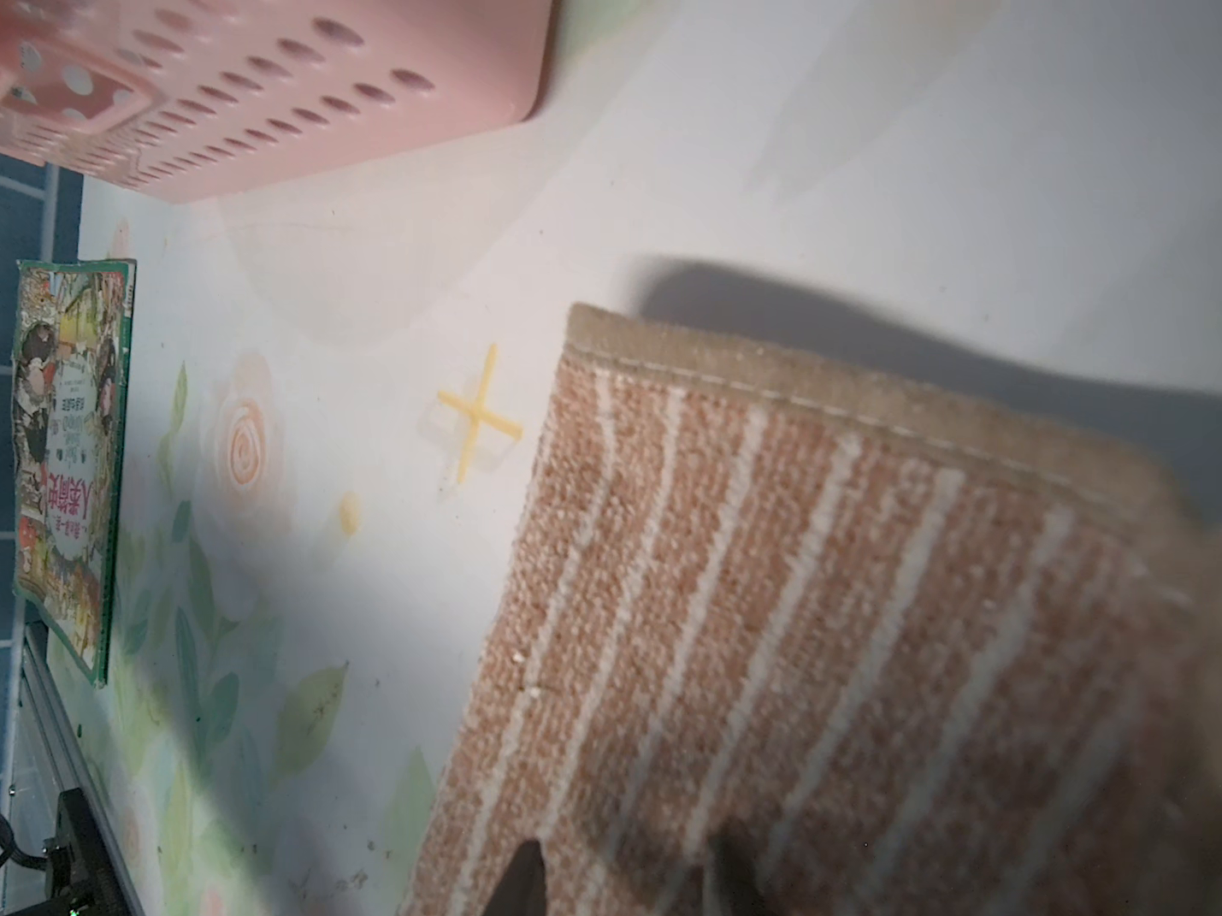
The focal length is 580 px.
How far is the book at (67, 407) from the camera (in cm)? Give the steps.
True span: about 23.6 cm
Edge pixels: (53, 633), (77, 262)
Span in pixels = sqrt((77 - 53)^2 + (633 - 262)^2) = 372 px
Distance = focal length * true span / span in pixels = 580 * 23.6 / 372 = 36.8 cm
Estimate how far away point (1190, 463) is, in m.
0.066
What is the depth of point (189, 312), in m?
0.266
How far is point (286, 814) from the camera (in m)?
0.203
